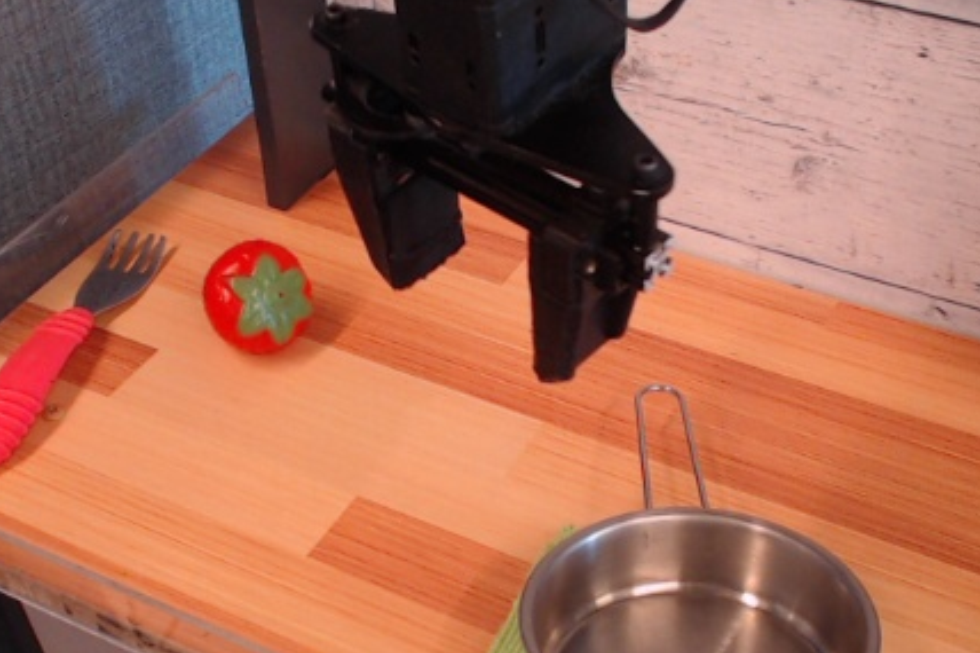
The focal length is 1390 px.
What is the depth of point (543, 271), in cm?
30.7
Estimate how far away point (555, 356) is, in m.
0.33
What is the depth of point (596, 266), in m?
0.30
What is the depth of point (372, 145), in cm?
32.7
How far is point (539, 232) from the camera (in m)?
0.30
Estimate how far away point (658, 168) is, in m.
0.29
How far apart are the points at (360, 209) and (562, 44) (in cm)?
7.4
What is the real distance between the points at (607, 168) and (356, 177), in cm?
7.7
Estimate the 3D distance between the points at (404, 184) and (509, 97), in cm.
6.4
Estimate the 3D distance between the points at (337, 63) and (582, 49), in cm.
6.5
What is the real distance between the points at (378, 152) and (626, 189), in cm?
7.4
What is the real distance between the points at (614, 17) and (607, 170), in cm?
4.3
